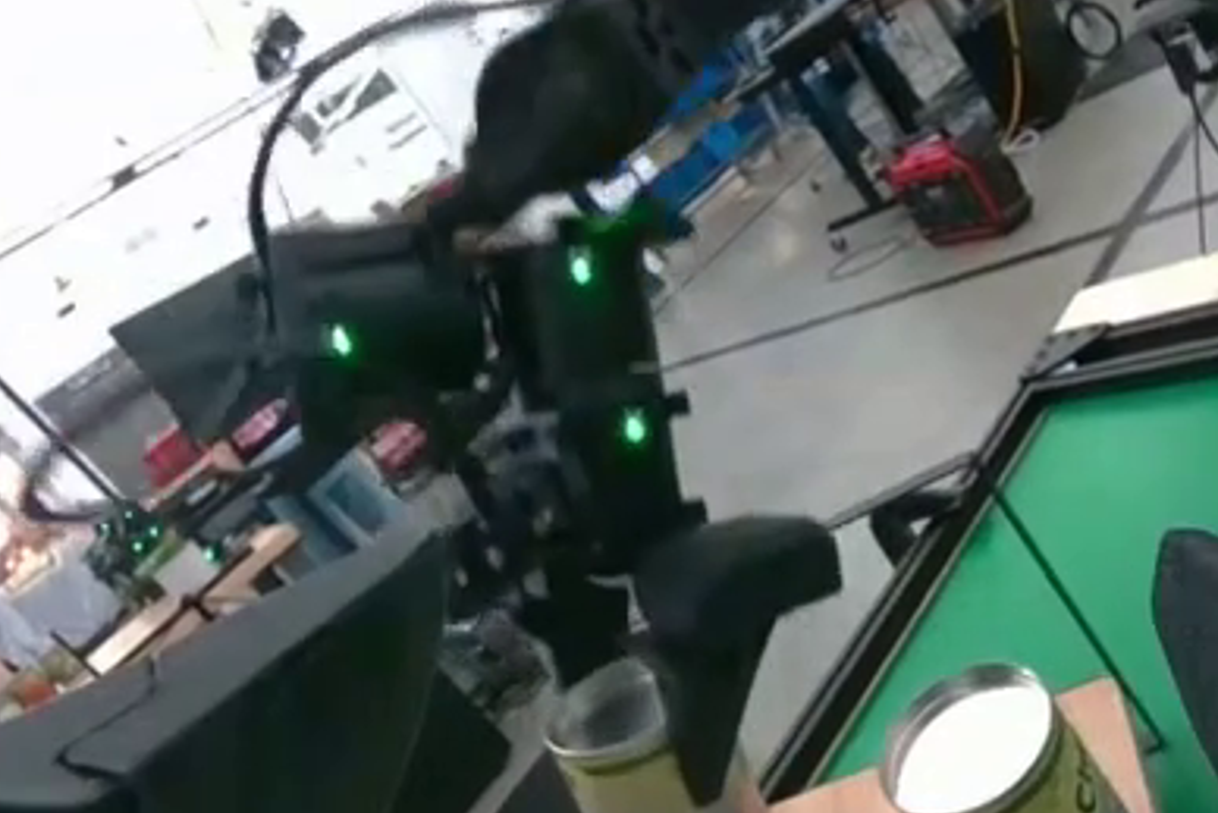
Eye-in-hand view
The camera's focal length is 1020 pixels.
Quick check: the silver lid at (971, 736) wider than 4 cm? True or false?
True.
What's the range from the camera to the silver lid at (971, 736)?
It's about 35.2 cm away.
